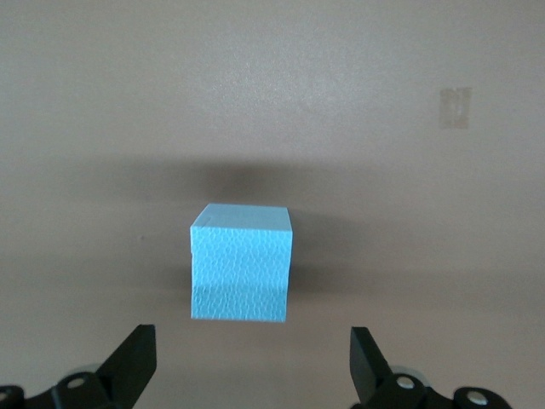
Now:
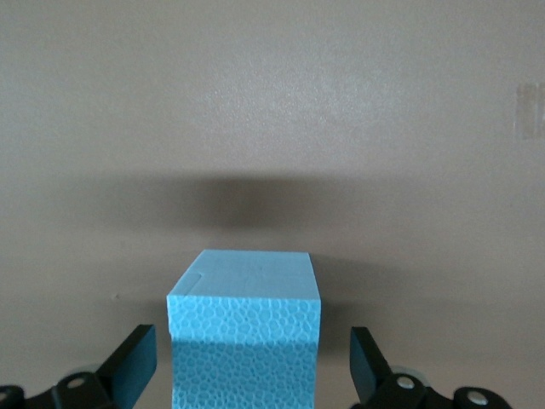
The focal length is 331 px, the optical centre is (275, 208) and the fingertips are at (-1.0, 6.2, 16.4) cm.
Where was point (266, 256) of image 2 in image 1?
[256, 208]
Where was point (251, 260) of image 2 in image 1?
[245, 210]
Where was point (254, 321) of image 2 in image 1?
[248, 244]
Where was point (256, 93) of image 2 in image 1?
[251, 87]
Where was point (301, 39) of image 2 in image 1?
[285, 48]
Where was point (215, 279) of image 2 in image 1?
[221, 219]
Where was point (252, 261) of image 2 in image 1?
[245, 210]
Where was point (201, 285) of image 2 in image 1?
[212, 222]
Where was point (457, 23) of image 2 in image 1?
[399, 41]
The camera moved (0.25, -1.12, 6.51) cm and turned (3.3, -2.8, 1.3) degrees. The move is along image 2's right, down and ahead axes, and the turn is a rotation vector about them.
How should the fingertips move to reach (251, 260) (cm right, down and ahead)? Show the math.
Same point in image 1: (245, 210)
Lens distortion: small
With the camera's turn undone = (245, 210) rotated by (-3.3, 2.8, -1.3) degrees = (261, 230)
Parallax in y = 230 - 260 = -30 px
Pixels from centre = 230 - 208 = 22 px
Depth = (focal length · move down - pixels from centre · move ahead) / parallax = (331 · (-1.12) - 22 · 6.51) / (-30) = (-370.72 - 143.22) / (-30) = -513.94 / (-30) = 17.1 cm
Right of the camera = (x - centre x) · depth / focal length = (251 - 275) · 17.1 / 331 = -1.2 cm
Down from the camera = (y - centre y) · depth / focal length = (260 - 208) · 17.1 / 331 = 2.7 cm
Offset = (right, down, depth) - fingertips = (-1.2, 2.7, 17.1) - (-1.0, 6.2, 16.4) = (-0.2, -3.5, 0.7) cm
Between the fingers? no
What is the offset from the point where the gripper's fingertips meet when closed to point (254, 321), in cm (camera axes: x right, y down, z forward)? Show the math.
Same point in image 1: (248, 244)
Lens distortion: small
With the camera's turn undone = (248, 244) rotated by (-3.3, 2.8, -1.3) degrees = (265, 264)
Parallax in y = 264 - 321 = -57 px
Pixels from centre = 264 - 208 = 56 px
Depth = (focal length · move down - pixels from centre · move ahead) / parallax = (331 · (-1.12) - 56 · 6.51) / (-57) = (-370.72 - 364.56) / (-57) = -735.28 / (-57) = 12.9 cm
Right of the camera = (x - centre x) · depth / focal length = (254 - 275) · 12.9 / 331 = -0.8 cm
Down from the camera = (y - centre y) · depth / focal length = (321 - 208) · 12.9 / 331 = 4.4 cm
Offset = (right, down, depth) - fingertips = (-0.8, 4.4, 12.9) - (-1.0, 6.2, 16.4) = (0.2, -1.8, -3.5) cm
Between the fingers? no
